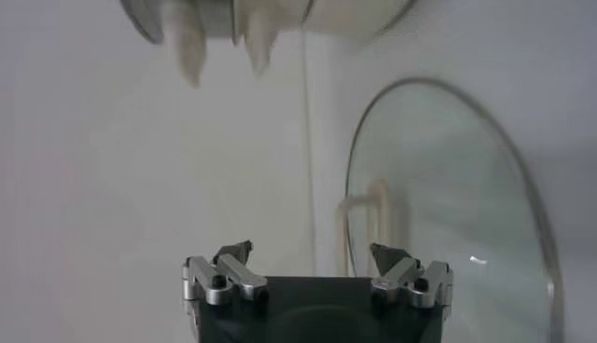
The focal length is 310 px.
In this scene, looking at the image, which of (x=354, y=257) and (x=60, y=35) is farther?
(x=60, y=35)

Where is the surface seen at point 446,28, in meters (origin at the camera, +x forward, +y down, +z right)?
(0.216, -0.103, 0.104)

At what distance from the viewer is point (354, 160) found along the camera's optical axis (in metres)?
0.387

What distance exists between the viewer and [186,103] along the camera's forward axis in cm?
53.8

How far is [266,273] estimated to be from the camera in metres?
0.613

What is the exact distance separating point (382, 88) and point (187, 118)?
368mm

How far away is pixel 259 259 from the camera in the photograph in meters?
0.607

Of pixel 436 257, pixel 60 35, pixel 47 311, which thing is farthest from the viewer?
pixel 47 311

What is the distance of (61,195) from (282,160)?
0.384 m

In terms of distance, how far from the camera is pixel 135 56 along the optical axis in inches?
20.04

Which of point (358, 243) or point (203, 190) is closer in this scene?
point (358, 243)

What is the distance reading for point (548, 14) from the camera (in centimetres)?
15.2

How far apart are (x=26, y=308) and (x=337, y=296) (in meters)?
0.645

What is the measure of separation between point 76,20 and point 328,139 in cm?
44.1

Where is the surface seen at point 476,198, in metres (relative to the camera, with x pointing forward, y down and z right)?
(0.209, 0.017, 0.121)

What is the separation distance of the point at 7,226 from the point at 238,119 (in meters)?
0.420

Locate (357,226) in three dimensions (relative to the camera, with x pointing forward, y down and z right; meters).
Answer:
(0.392, 0.069, 0.074)

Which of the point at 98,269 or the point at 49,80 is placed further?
the point at 98,269

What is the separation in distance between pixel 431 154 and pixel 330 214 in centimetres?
26.8

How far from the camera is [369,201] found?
275 mm

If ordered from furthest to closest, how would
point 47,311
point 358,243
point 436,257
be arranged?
point 47,311
point 358,243
point 436,257

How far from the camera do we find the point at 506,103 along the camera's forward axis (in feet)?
0.591

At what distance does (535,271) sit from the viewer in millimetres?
173
